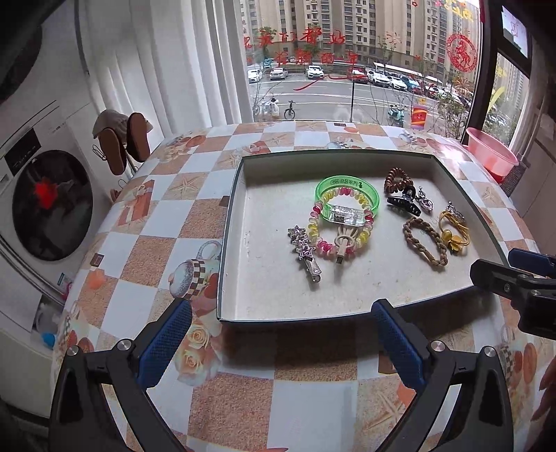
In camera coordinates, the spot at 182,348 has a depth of 6.0 inches.
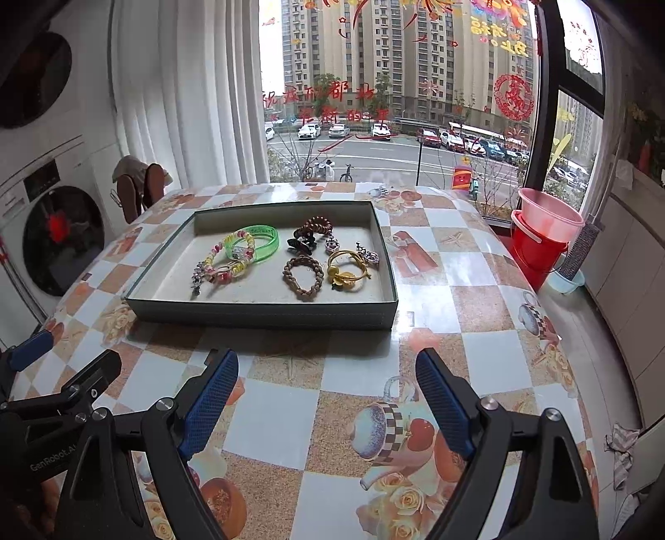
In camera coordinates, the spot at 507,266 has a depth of 11.0 inches.
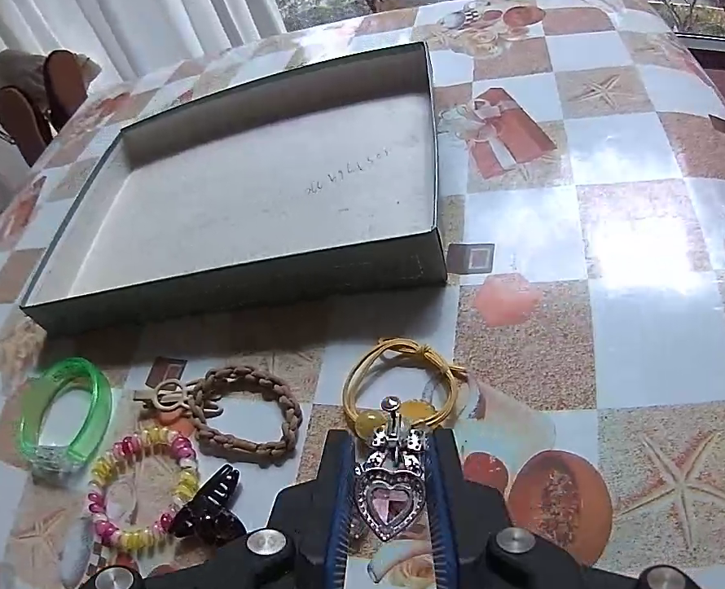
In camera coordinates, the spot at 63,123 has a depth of 41.0 inches.
